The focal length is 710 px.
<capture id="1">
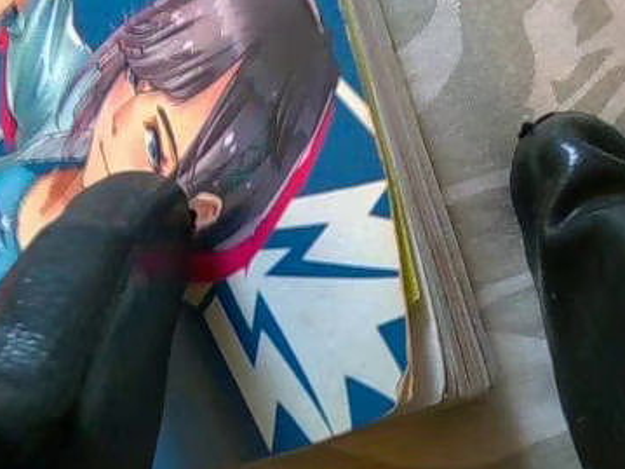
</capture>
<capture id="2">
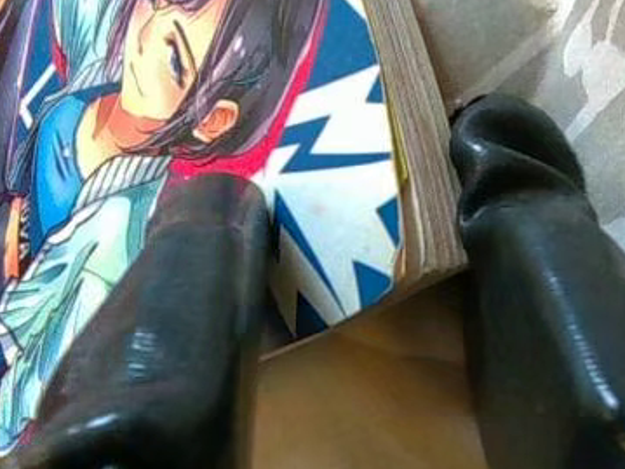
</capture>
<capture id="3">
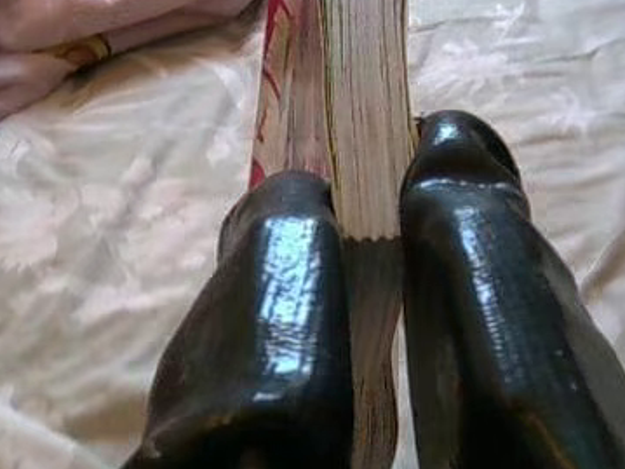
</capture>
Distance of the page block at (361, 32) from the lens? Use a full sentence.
Judging by eye, the page block at (361, 32) is 9 cm from the camera.
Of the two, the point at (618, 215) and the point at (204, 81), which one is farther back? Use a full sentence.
Seen from the camera, of the point at (618, 215) and the point at (204, 81) the further one is the point at (204, 81).
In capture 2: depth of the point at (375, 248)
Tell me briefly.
The depth of the point at (375, 248) is 9 cm.
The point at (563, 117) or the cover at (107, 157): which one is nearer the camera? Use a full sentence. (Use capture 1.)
Of the point at (563, 117) and the cover at (107, 157), the camera is closer to the point at (563, 117).
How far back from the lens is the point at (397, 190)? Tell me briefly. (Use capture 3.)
The camera depth at the point at (397, 190) is 8 cm.
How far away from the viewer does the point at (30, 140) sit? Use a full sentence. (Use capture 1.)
Seen from the camera, the point at (30, 140) lies at a depth of 13 cm.
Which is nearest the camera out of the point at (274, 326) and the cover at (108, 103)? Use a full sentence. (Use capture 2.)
Of the point at (274, 326) and the cover at (108, 103), nearest the camera position is the point at (274, 326).
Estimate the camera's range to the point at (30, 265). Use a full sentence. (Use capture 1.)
The camera sees the point at (30, 265) at a depth of 7 cm.
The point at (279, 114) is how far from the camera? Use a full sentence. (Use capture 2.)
Seen from the camera, the point at (279, 114) lies at a depth of 10 cm.
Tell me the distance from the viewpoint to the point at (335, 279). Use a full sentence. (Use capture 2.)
The distance from the camera to the point at (335, 279) is 9 cm.
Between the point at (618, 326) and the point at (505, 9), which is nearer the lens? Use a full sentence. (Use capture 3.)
Of the two, the point at (505, 9) and the point at (618, 326), the one nearest the camera is the point at (618, 326).
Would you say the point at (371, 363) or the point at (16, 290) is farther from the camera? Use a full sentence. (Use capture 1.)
Of the point at (371, 363) and the point at (16, 290), the one sitting further away is the point at (371, 363).
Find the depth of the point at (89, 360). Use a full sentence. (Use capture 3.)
From where the picture was taken, the point at (89, 360) is about 35 cm away.
